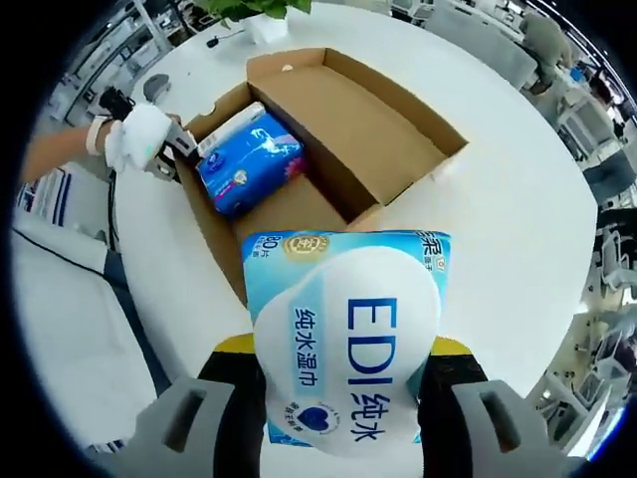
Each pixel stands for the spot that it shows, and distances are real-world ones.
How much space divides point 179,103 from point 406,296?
2.242ft

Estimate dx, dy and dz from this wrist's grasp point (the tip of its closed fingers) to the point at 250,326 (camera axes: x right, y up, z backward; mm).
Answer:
(-120, -55, -123)

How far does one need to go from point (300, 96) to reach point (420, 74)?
0.333 metres

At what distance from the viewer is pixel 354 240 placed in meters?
0.072

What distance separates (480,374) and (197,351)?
0.344 meters

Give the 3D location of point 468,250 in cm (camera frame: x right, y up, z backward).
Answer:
(19.6, -0.9, -25.5)

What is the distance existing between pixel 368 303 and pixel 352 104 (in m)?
0.269

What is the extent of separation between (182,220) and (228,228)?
0.373 ft

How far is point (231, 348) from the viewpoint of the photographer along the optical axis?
3.12 inches

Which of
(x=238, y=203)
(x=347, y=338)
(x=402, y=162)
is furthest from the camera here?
(x=238, y=203)

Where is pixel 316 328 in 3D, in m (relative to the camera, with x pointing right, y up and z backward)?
(-0.005, -0.029, -0.067)

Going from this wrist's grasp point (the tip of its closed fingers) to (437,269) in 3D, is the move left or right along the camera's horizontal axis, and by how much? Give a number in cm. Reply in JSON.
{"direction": "right", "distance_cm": 2.7}

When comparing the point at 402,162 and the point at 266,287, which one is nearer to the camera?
the point at 266,287

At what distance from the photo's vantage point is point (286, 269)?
0.071 m

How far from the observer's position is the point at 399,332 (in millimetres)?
65

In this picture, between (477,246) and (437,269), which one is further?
(477,246)

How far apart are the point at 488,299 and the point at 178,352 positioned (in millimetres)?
492

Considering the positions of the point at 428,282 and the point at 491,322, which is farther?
the point at 491,322

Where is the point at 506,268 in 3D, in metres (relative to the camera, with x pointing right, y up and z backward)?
(0.275, -0.039, -0.245)

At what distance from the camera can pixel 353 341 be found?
0.216ft

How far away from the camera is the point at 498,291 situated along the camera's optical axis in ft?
0.786

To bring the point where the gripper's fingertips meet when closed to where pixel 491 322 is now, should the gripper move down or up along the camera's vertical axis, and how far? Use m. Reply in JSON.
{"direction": "down", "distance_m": 0.062}

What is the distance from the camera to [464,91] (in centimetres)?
32.3

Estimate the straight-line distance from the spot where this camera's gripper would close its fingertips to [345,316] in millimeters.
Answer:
69

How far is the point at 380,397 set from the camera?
0.064 metres

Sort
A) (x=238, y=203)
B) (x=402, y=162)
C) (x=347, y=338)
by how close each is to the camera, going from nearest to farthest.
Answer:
(x=347, y=338) < (x=402, y=162) < (x=238, y=203)

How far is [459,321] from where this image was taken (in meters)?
0.237
